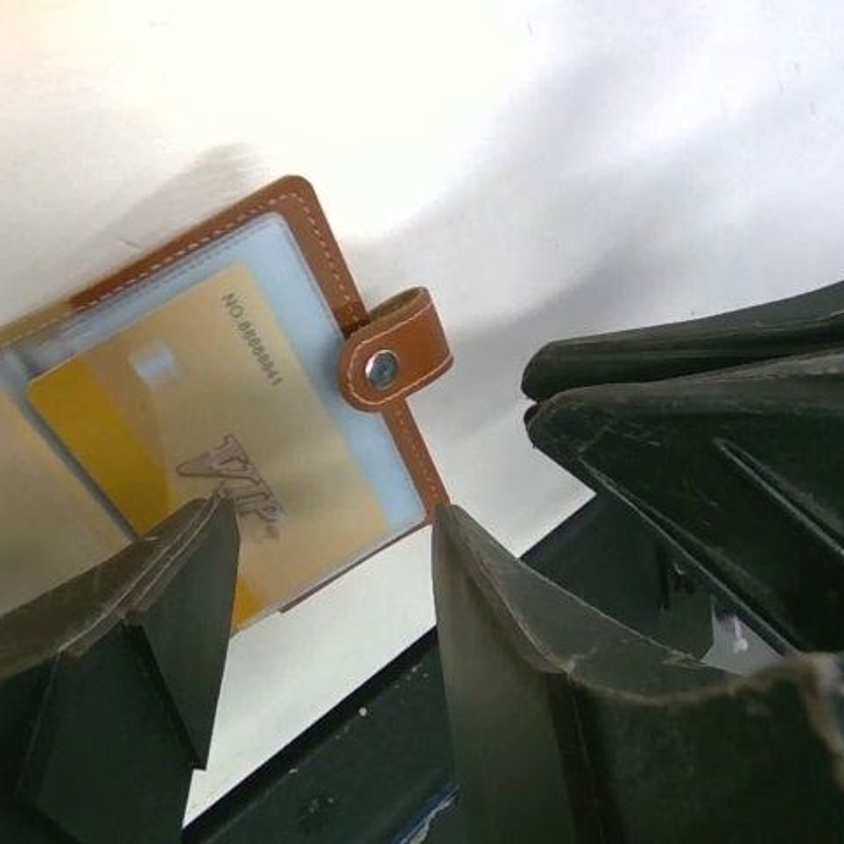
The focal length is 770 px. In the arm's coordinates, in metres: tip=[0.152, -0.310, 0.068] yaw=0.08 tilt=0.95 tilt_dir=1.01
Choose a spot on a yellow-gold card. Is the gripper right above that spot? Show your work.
Yellow-gold card: at (187, 414)
Spot straight below the gripper: (216, 473)
Gap right in the image ≈ -0.007 m
Gap up in the image ≈ 0.016 m
Image right, in the arm's axes = (cos(yaw), sin(yaw)) = (cos(0.08), sin(0.08)) = (0.997, 0.080)
Image up, in the arm's axes = (-sin(yaw), cos(yaw)) = (-0.080, 0.997)
Move = gap right × image right + gap up × image up = -0.007 × (0.997, 0.080) + 0.016 × (-0.080, 0.997) = (-0.008, 0.015) m
New position = tip + move = (0.152, -0.310) + (-0.008, 0.015) = (0.144, -0.295) m
Distance to move = √((-0.008)² + 0.015²) = 0.017 m
Lined up (within 0.02 m)? 0.017 < 0.02, so yes
